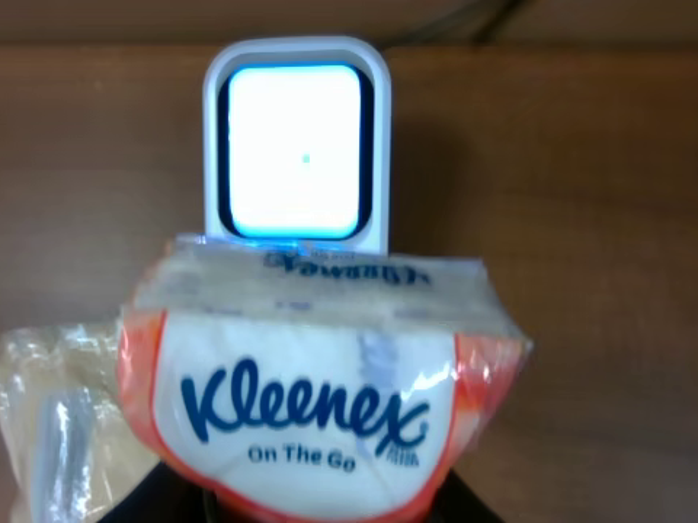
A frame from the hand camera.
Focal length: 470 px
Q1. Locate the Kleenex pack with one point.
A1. column 316, row 400

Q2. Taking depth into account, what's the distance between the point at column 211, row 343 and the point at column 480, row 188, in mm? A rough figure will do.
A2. Looks like 264 mm.

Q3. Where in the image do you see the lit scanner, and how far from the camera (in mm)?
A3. column 304, row 141, 219 mm

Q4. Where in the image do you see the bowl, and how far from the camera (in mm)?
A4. No bowl in view, so I can't say.

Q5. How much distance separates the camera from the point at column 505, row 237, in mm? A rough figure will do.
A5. Approximately 289 mm.

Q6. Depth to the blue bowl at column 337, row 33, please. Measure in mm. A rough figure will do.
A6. I can't answer that: there isn't a blue bowl in the photo.

